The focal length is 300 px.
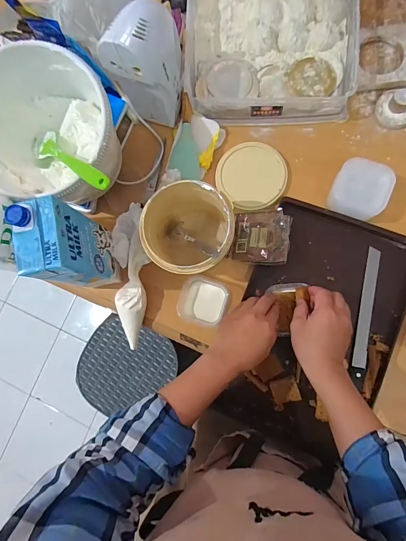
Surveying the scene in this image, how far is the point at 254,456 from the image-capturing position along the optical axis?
1.385 feet

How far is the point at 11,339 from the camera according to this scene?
1497mm

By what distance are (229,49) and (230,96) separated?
0.415 feet

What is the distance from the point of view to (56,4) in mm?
500

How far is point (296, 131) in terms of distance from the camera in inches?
21.76

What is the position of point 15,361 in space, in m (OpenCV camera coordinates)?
(-0.950, 0.462, 1.544)

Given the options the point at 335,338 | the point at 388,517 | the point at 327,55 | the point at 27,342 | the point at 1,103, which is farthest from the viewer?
the point at 27,342

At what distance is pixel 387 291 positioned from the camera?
1.618 feet

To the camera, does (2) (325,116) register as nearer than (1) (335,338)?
No

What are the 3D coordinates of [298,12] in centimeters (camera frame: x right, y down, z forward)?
(16.8, -45.4, 53.7)

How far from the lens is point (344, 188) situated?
0.493 m

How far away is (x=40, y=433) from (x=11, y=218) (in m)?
1.300

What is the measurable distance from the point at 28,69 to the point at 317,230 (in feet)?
1.689

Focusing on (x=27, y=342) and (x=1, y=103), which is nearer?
(x=1, y=103)

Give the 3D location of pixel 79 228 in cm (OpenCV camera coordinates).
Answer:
(-17.6, -6.0, 43.5)

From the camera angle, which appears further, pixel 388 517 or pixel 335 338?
pixel 335 338

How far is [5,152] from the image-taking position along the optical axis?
48.8 centimetres

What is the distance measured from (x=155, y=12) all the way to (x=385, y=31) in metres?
0.406

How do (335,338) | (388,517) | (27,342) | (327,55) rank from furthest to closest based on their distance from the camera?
(27,342), (327,55), (335,338), (388,517)

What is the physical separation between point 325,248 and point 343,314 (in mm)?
155

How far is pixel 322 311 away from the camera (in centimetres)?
38.7

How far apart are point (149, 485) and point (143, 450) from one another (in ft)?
0.135

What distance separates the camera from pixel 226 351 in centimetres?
39.0
